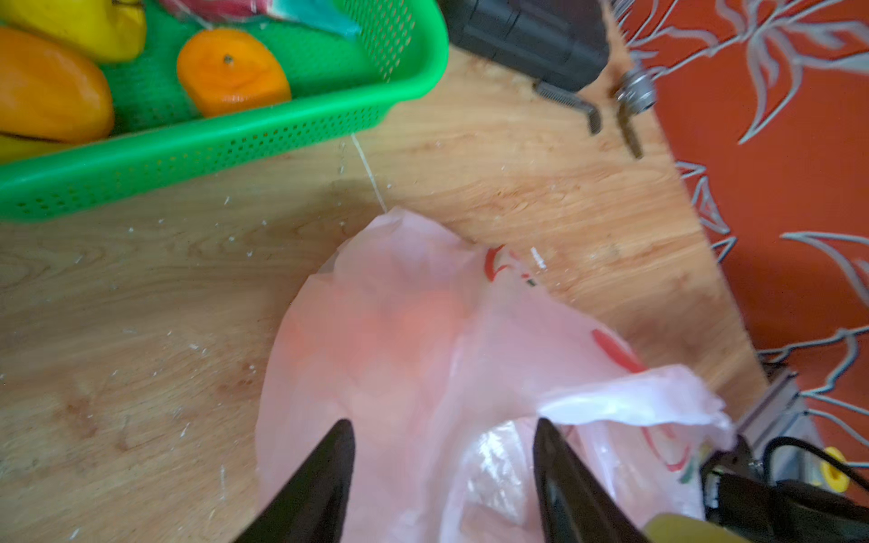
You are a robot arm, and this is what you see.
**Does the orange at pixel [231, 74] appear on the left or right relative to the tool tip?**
For the orange at pixel [231, 74], it's left.

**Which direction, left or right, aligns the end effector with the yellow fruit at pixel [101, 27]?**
Left for the yellow fruit at pixel [101, 27].

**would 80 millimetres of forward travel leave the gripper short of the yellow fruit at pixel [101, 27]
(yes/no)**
Yes

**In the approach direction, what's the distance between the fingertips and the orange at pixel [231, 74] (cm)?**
Approximately 20.5 centimetres.

